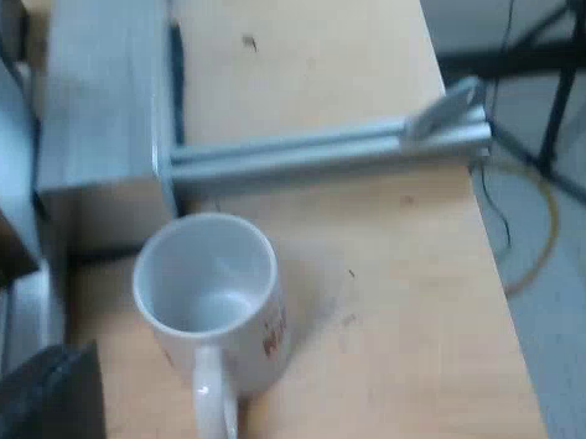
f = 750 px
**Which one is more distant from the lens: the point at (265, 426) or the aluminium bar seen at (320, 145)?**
aluminium bar seen at (320, 145)

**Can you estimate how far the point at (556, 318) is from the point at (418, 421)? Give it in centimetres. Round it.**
92

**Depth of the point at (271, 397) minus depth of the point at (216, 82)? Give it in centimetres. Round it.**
-16

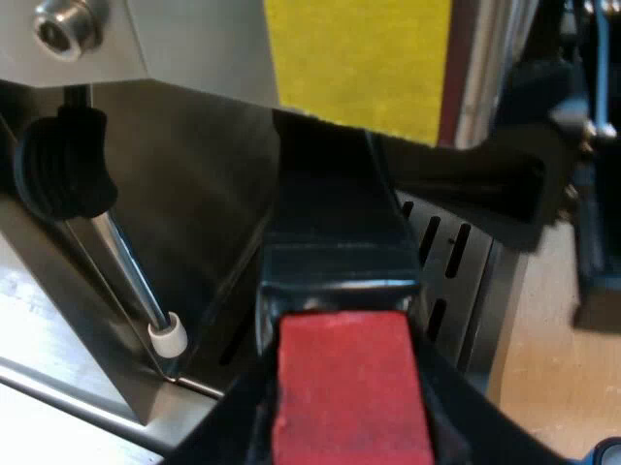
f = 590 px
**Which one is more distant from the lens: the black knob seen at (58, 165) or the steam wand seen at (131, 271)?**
steam wand

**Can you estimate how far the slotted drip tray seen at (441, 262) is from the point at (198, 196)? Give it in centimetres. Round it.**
12

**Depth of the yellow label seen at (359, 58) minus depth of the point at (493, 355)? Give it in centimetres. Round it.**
-17

